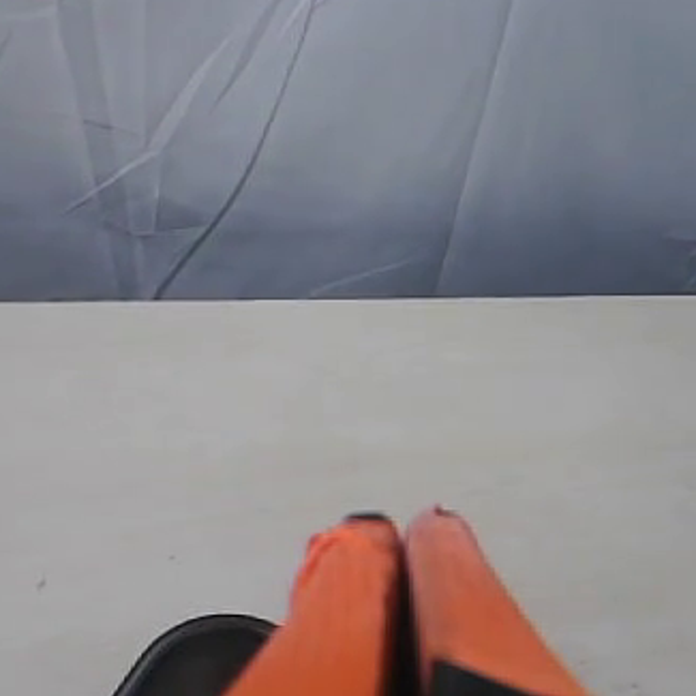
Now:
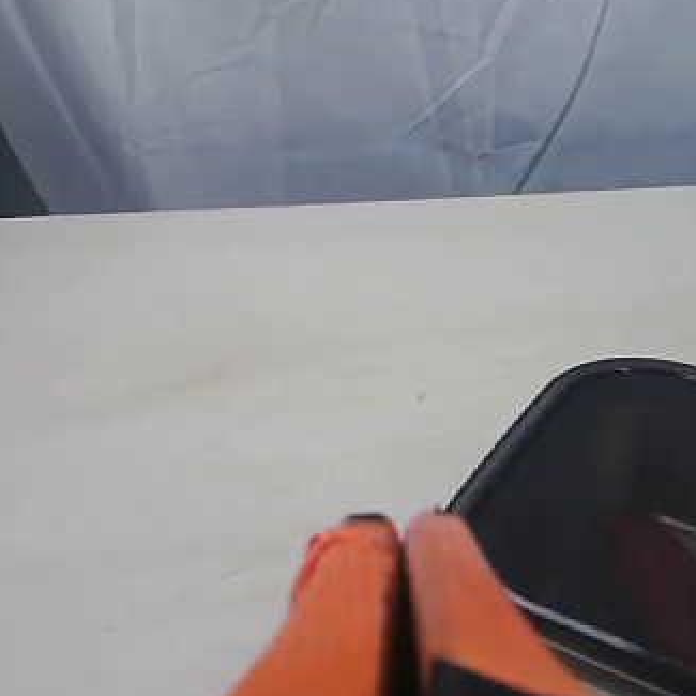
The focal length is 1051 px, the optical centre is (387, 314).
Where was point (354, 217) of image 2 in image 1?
[0, 328]
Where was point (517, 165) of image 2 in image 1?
[179, 247]
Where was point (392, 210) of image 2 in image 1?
[42, 320]
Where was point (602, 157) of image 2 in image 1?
[262, 245]
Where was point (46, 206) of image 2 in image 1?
out of view
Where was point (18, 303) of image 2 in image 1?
out of view
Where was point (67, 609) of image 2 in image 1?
out of view
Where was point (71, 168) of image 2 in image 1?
out of view
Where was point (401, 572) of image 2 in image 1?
on the gripper
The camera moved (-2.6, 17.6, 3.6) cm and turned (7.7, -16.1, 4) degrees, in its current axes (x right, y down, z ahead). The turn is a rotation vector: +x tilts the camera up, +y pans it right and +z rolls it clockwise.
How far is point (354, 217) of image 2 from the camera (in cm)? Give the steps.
In image 1: (0, 328)
Lens distortion: small
Without the rotation = (0, 328) rotated by (-7.7, 16.1, -4) degrees = (316, 482)
Disparity in y = 482 − 217 = 265 px
Pixels from centre = 482 − 314 = 168 px
Depth = (focal length × move down − pixels from centre × move ahead) / disparity = (1051 × 17.6 − 168 × 3.6) / 265 = (18497.6 − 604.8) / 265 = 17892.8 / 265 = 67.5 cm
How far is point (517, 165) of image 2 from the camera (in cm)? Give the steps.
In image 1: (179, 247)
Lens distortion: small
Without the rotation = (179, 247) rotated by (-7.7, 16.1, -4) degrees = (478, 393)
Disparity in y = 393 − 165 = 228 px
Pixels from centre = 393 − 314 = 79 px
Depth = (focal length × move down − pixels from centre × move ahead) / disparity = (1051 × 17.6 − 79 × 3.6) / 228 = (18497.6 − 284.4) / 228 = 18213.2 / 228 = 79.9 cm
